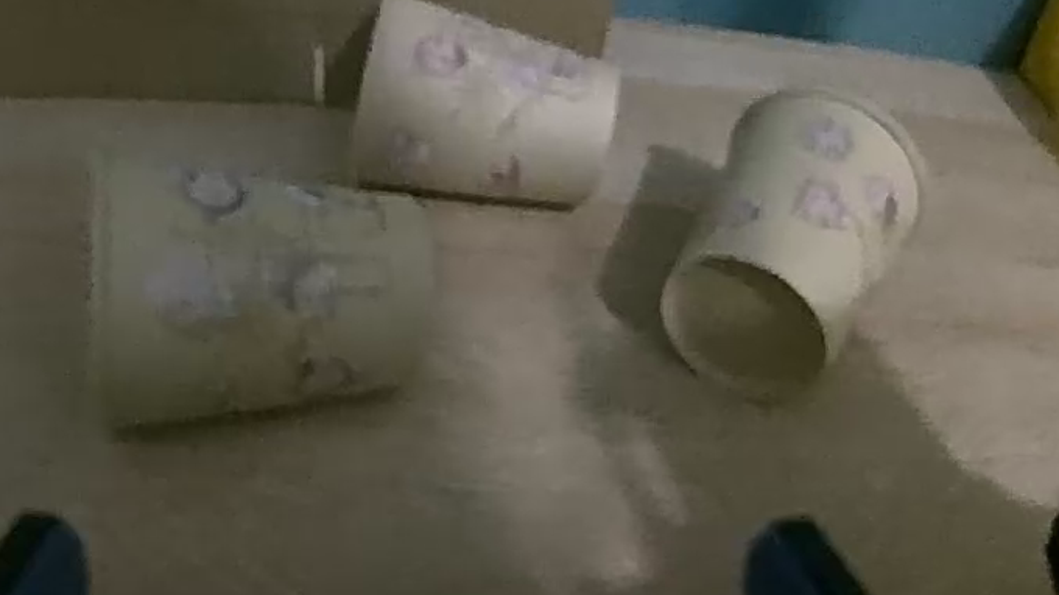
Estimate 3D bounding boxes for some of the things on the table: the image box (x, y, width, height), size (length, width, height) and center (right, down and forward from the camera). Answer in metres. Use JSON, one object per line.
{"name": "brown paper cup", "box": [90, 160, 345, 268], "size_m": [0.083, 0.040, 0.065], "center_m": [-0.065, 0.007, 0.229]}

